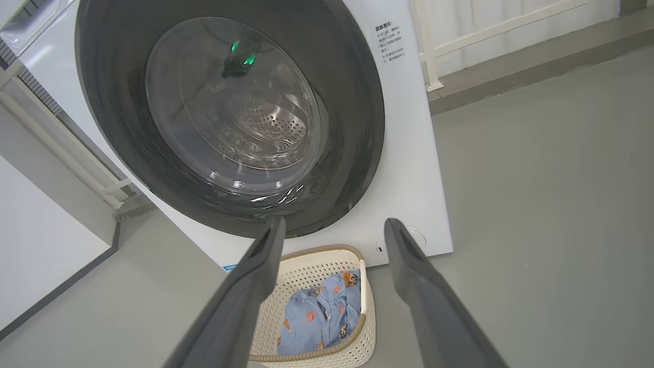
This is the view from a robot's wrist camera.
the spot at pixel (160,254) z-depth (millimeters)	1106
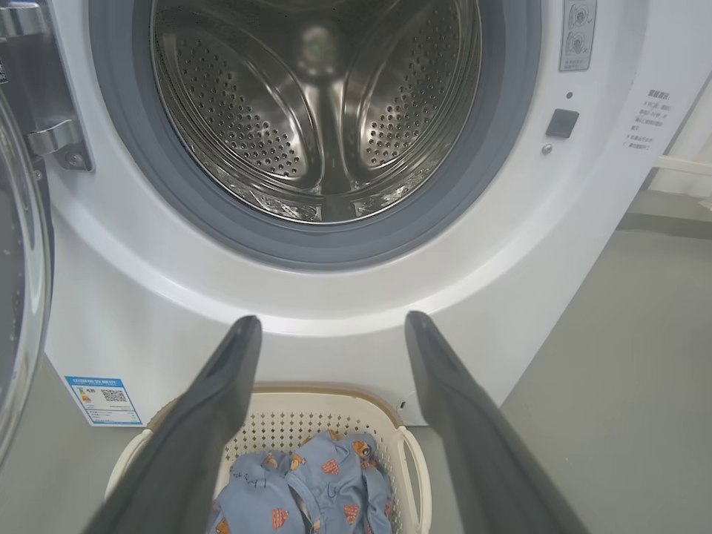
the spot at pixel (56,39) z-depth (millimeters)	225
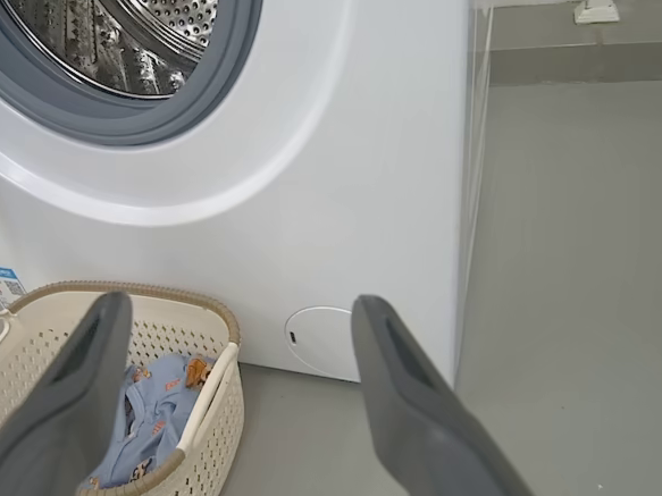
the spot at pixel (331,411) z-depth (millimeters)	599
